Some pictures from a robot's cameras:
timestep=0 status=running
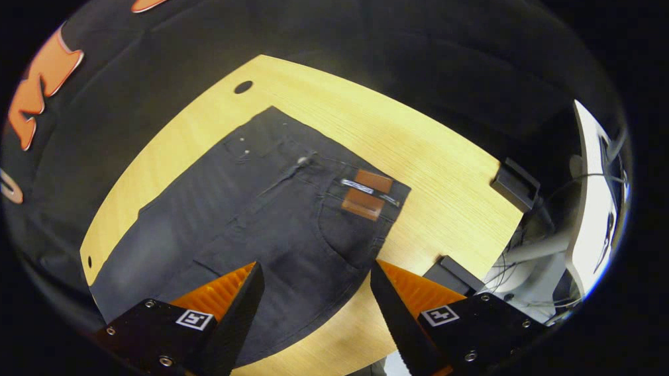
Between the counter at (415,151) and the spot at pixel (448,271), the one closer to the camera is the spot at pixel (448,271).
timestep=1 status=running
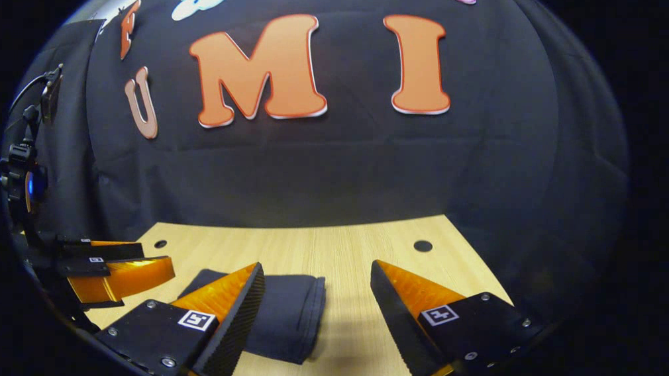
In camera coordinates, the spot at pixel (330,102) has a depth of 0.458 m.
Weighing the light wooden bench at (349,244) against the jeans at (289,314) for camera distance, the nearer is the jeans.
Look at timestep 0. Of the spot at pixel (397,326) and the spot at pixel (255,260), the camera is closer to the spot at pixel (397,326).
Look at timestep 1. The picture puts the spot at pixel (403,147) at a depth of 0.518 m.
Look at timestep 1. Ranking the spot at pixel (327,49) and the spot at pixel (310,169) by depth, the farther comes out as the spot at pixel (310,169).
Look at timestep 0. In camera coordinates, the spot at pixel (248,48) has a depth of 0.456 m.
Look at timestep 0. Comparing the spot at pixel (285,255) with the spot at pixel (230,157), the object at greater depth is the spot at pixel (230,157).
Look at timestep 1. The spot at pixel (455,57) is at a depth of 0.384 m.
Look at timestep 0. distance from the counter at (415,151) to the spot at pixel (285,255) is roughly 0.240 m
